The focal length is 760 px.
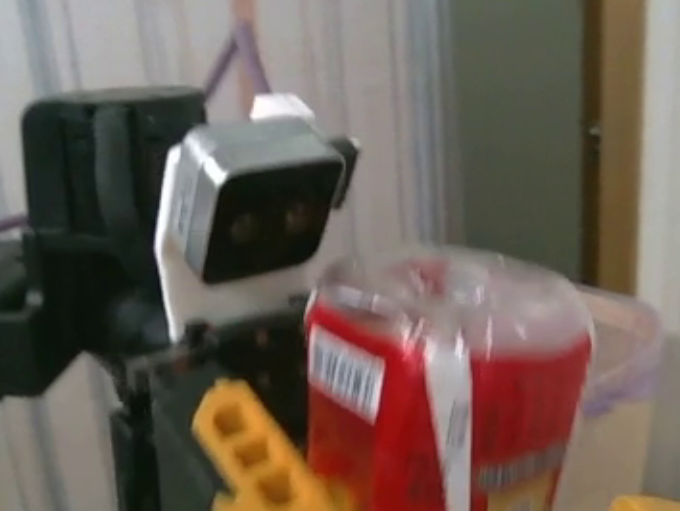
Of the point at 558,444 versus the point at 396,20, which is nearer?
the point at 558,444

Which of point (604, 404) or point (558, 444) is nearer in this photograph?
point (558, 444)

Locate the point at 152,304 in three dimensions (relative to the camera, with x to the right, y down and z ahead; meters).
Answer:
(-0.071, 0.018, 0.281)

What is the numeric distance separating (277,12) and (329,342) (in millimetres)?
743

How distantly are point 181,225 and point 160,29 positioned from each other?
62.8cm

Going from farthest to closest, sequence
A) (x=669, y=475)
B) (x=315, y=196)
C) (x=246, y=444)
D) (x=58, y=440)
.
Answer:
(x=669, y=475), (x=58, y=440), (x=315, y=196), (x=246, y=444)

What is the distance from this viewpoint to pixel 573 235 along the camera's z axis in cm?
255.5

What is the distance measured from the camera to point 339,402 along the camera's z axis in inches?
6.85

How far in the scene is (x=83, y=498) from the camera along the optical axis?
84.6 cm

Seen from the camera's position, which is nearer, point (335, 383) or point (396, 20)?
point (335, 383)

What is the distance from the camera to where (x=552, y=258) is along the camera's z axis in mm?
2662

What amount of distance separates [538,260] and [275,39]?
2.032m

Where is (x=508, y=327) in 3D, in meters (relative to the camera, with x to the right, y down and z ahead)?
(0.035, 0.015, 0.160)

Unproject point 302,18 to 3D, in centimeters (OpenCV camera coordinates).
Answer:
(-4.4, -27.3, 87.1)

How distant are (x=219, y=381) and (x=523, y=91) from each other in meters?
2.582

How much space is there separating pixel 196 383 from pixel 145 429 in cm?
2.5

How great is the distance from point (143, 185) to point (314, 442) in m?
0.132

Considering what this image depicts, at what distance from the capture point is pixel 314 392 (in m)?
0.182

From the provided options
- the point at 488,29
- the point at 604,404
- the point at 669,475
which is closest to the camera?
the point at 604,404

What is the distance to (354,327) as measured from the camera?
6.61 inches

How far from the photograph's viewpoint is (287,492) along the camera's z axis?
7.24 inches

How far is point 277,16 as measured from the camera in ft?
2.802

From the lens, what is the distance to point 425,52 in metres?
0.953
